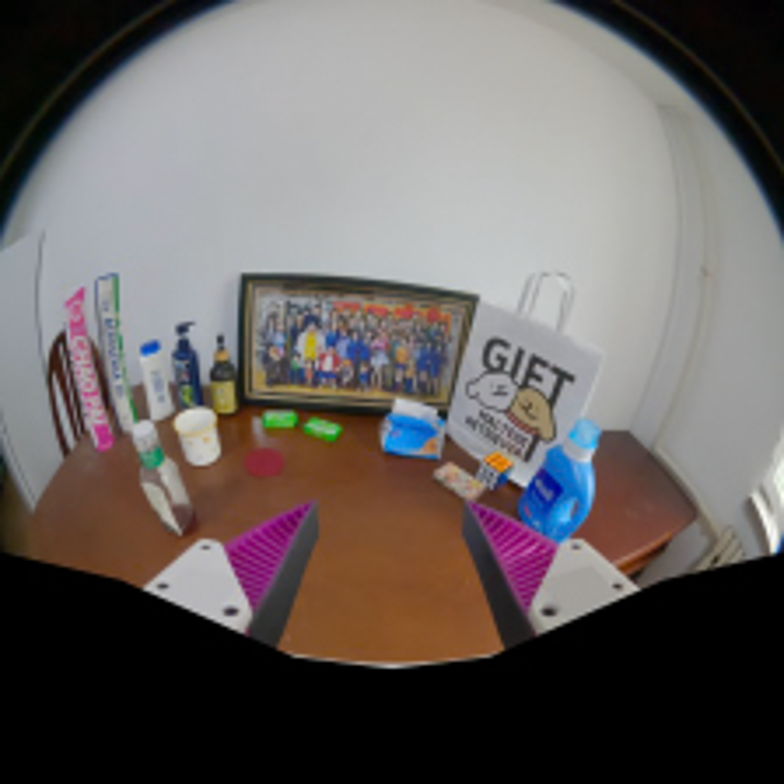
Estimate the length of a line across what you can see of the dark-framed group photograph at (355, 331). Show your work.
True size ≈ 32.0 cm
Endpoints: (351, 406), (359, 280)
Apparent size = √((359 − 351)² + (406 − 280)²) = 126 px
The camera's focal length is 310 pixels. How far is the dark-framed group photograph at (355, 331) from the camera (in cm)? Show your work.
Depth = focal length × true size ÷ apparent size = 310 × 32.0 ÷ 126 = 78.7 cm
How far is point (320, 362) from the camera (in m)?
0.752
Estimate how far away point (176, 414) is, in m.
0.647
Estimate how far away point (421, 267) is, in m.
0.749
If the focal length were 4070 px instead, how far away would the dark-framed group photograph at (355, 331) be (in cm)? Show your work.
Depth = focal length × true size ÷ apparent size = 4070 × 32.0 ÷ 126 = 1033.7 cm
